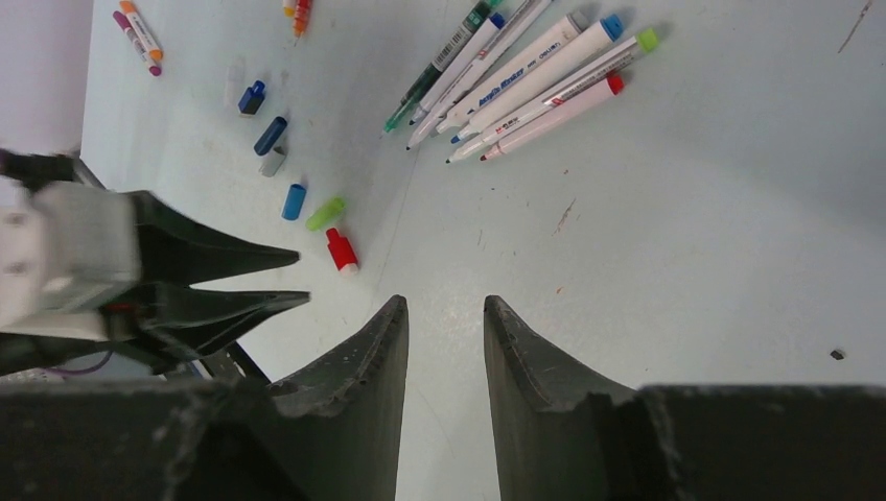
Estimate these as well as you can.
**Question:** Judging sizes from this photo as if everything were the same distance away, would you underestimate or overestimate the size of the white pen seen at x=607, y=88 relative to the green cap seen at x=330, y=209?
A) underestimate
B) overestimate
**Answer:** B)

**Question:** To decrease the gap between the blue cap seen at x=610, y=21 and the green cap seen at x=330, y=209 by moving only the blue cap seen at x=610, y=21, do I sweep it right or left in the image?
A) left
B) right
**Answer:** A)

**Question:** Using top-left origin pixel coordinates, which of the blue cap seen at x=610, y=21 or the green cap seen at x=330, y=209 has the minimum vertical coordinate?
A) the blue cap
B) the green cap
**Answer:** A)

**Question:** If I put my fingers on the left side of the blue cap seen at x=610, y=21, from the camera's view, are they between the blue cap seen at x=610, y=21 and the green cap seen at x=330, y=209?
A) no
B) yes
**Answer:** B)

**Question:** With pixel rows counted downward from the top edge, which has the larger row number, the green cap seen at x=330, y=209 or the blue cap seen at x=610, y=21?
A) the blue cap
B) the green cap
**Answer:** B)

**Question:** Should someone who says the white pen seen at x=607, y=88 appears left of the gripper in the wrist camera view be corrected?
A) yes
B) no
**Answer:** A)

